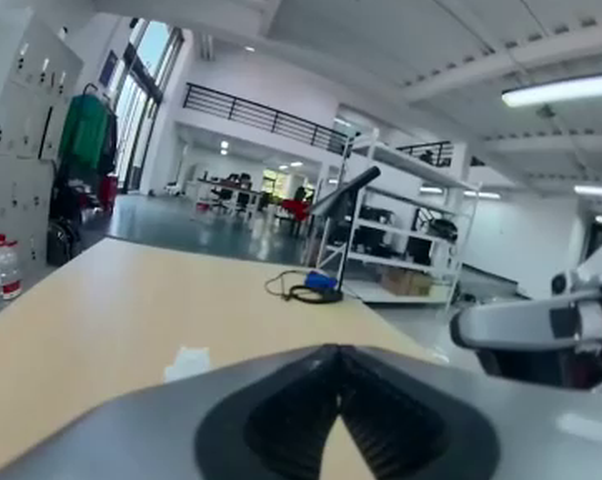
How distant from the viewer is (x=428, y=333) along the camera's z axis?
2.40 meters

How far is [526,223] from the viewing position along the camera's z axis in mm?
4304

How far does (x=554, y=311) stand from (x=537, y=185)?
235.63 inches

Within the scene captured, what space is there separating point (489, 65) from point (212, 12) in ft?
8.83

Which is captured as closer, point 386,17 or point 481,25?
point 481,25

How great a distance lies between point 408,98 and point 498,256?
4753 millimetres

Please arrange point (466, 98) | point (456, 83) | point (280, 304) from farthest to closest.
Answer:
point (466, 98), point (456, 83), point (280, 304)

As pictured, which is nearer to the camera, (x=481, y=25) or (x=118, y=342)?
(x=118, y=342)

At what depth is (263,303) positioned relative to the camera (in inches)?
29.85

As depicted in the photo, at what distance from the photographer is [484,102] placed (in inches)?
90.45

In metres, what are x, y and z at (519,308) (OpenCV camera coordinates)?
(0.133, 0.045, 0.118)

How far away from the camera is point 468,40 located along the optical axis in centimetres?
149.4

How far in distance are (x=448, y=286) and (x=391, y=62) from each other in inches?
118.26

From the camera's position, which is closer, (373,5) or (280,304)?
(280,304)

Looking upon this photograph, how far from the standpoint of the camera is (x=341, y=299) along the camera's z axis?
0.89m

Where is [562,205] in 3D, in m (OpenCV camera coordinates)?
(5.497, -0.666, 3.566)

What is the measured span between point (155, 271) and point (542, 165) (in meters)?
5.60

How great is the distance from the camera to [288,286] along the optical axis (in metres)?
0.92

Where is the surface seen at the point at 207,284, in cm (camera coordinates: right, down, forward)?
(-30.3, 14.5, 79.0)

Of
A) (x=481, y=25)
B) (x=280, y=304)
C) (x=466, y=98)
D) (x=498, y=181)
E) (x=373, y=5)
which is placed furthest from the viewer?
(x=498, y=181)

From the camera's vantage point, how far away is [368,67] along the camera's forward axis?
8.154ft

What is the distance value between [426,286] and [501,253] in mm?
3715

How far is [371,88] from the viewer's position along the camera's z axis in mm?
2590
